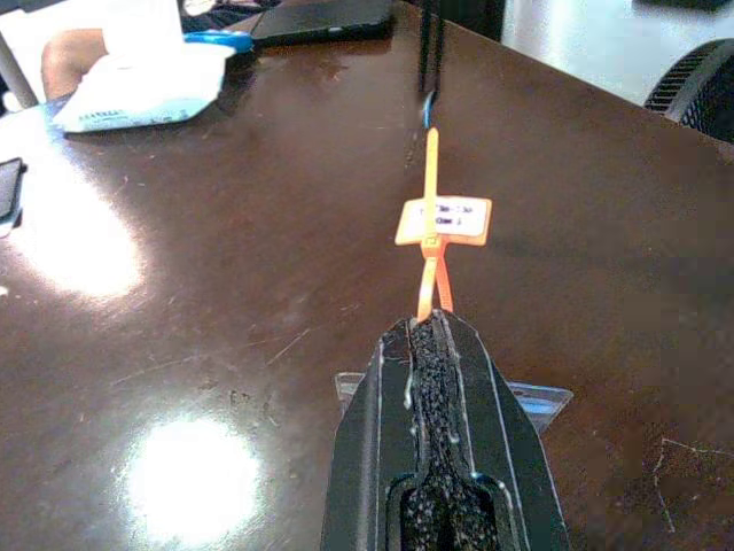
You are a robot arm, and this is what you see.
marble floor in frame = No.
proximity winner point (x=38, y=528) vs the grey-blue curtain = No grey-blue curtain in this image.
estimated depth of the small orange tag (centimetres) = 12.0
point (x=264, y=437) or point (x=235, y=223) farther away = point (x=235, y=223)
